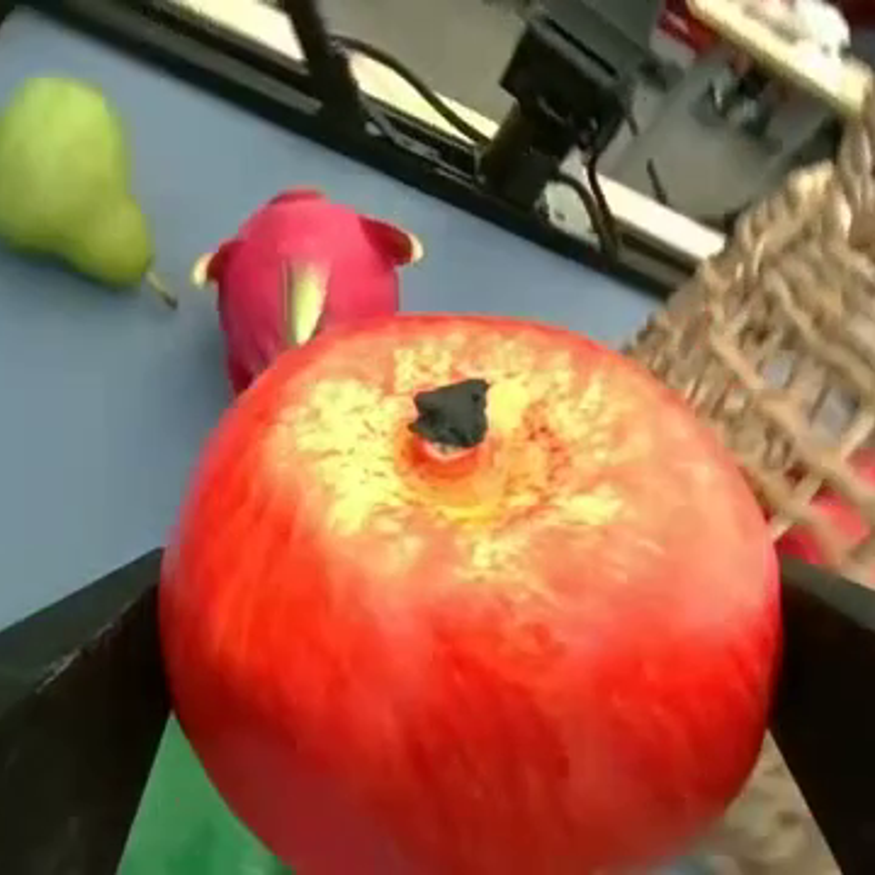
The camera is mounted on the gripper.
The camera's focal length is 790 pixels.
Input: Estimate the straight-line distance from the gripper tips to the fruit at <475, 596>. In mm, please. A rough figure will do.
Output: 41 mm
